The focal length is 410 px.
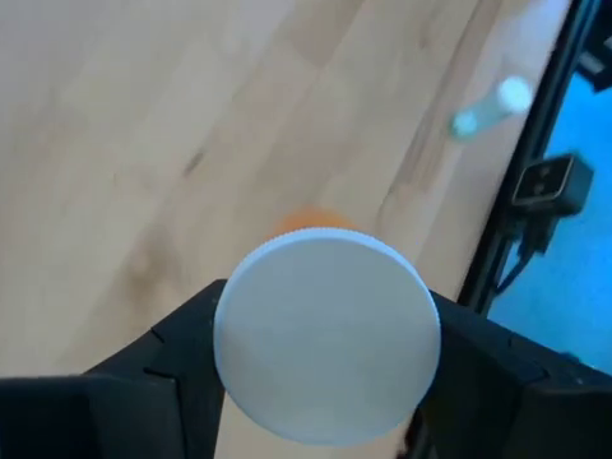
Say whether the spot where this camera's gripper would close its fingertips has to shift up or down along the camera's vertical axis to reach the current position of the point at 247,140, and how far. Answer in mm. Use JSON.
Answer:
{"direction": "up", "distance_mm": 86}

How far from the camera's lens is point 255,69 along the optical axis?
313mm

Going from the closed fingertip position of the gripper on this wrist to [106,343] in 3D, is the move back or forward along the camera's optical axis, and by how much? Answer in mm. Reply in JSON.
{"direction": "forward", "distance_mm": 135}

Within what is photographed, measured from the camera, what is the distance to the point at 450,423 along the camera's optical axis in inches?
3.26

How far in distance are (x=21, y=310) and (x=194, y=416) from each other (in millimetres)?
211

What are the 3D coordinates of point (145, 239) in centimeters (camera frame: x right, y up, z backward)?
(-10.6, -0.6, -26.5)

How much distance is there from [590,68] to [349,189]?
64.8cm

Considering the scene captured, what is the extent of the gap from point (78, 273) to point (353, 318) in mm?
222

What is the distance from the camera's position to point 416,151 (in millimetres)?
360

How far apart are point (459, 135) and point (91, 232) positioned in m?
0.311

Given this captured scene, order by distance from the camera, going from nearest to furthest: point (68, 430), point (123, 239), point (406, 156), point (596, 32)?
point (68, 430) → point (123, 239) → point (406, 156) → point (596, 32)

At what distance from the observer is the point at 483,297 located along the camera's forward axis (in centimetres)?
35.7

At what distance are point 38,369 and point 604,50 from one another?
2.848 feet

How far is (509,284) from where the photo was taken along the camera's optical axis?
1.173 feet

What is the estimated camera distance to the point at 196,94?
294mm

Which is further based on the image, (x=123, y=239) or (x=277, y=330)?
(x=123, y=239)

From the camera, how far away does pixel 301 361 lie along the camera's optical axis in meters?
0.082

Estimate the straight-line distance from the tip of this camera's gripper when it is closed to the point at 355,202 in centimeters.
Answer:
22.8

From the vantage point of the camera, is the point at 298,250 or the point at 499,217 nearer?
the point at 298,250

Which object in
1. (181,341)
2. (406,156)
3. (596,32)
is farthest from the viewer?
(596,32)

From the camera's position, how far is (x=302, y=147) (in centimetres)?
32.0

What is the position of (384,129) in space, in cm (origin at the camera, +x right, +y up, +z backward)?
(6.5, 8.4, -35.1)

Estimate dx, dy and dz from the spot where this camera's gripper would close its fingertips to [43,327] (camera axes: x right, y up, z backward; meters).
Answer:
(-0.158, -0.038, -0.123)

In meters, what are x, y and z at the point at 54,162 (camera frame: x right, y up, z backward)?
(-0.160, 0.043, -0.250)

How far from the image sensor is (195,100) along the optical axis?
29.3 cm

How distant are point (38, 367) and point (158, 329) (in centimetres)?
21.0

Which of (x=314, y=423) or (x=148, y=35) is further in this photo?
(x=148, y=35)
